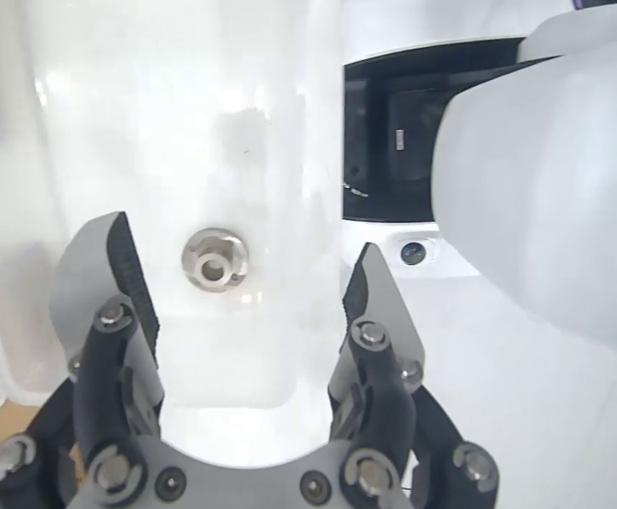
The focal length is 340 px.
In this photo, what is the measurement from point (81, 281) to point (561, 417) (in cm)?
190.1

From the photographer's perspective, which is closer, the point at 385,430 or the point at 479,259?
the point at 385,430

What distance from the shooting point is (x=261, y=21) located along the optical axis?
225 millimetres

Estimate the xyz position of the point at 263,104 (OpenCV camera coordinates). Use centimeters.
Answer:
(-3.2, -11.0, 24.5)

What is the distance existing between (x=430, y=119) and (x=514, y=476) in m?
1.746

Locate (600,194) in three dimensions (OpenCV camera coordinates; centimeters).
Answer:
(15.8, -3.3, 20.5)

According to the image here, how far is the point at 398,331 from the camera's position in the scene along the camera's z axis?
9.9cm

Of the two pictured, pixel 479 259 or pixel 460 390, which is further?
pixel 460 390

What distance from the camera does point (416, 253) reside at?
0.723 metres

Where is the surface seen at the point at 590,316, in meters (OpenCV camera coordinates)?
(0.173, 0.038, 0.235)

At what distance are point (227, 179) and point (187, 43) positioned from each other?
0.099m

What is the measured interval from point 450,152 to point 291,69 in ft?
0.564

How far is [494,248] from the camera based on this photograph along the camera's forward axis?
284 millimetres

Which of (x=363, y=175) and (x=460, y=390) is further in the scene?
(x=460, y=390)

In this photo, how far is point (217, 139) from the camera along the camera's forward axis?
24.8 cm

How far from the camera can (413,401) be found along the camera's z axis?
0.282 ft

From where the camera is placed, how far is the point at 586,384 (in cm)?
142.5

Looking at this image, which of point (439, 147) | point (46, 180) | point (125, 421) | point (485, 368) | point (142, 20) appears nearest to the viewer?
point (125, 421)

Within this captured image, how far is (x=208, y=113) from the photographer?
24.0 centimetres

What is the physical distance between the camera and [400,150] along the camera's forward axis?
0.752m

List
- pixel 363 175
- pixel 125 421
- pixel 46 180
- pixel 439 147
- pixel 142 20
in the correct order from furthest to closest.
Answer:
pixel 363 175 → pixel 439 147 → pixel 46 180 → pixel 142 20 → pixel 125 421

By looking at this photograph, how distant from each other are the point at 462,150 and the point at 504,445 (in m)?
1.681

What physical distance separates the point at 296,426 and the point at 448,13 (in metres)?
0.670
